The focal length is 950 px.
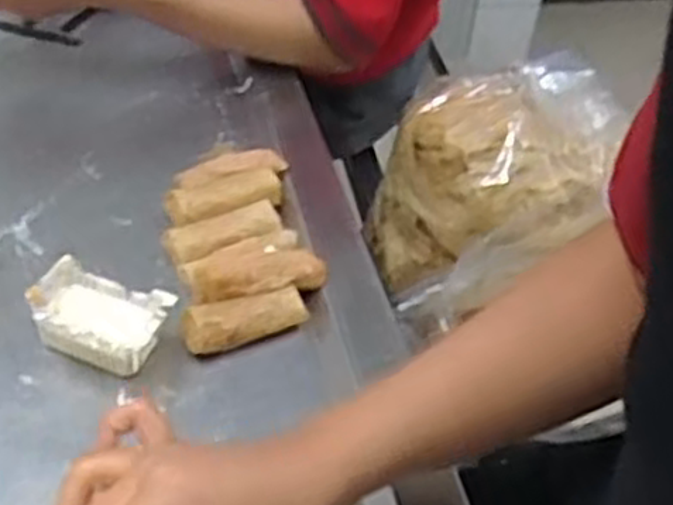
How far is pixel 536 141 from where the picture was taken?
0.69 meters

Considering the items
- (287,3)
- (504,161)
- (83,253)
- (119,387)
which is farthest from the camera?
(287,3)

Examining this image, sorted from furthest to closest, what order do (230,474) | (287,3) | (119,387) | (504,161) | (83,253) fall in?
1. (287,3)
2. (504,161)
3. (83,253)
4. (119,387)
5. (230,474)

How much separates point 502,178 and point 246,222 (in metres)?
0.19

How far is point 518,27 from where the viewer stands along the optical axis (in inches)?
84.39

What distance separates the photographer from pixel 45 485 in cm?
49.1

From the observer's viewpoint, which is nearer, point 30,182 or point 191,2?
point 30,182

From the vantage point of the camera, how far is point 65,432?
1.715 ft

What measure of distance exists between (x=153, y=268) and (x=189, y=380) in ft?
0.30

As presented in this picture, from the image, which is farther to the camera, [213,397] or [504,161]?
[504,161]

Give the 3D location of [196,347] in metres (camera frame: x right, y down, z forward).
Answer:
(-0.083, 0.056, 0.563)

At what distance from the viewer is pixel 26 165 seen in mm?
689

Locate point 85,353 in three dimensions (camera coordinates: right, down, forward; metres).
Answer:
(-0.148, 0.060, 0.554)

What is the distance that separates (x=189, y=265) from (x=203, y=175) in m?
0.09

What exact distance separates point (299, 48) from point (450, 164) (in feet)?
0.57

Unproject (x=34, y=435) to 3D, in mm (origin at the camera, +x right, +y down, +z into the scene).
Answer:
(-167, 102, 520)

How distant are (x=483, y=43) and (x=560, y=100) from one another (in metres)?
1.45

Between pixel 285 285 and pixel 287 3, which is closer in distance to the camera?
pixel 285 285

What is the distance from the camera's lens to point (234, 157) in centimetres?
68.5

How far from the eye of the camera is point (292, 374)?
57.8 cm

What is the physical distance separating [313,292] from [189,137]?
20.1cm

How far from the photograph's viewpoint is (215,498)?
0.41m

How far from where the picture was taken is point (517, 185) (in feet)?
2.29
